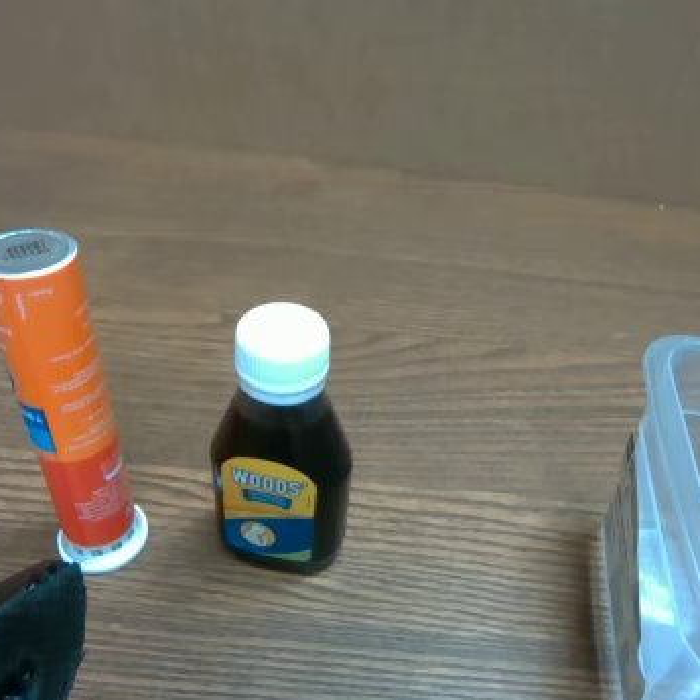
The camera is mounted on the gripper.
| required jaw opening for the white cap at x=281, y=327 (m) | 0.028 |
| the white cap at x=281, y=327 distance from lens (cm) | 20.8 |
